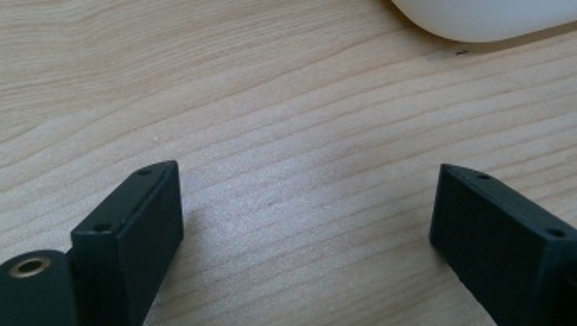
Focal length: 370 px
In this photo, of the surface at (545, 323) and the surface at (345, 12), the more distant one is the surface at (345, 12).
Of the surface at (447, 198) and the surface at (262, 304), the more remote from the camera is the surface at (262, 304).
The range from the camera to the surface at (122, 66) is 16 cm.
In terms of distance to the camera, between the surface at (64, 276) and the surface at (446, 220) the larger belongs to the surface at (446, 220).
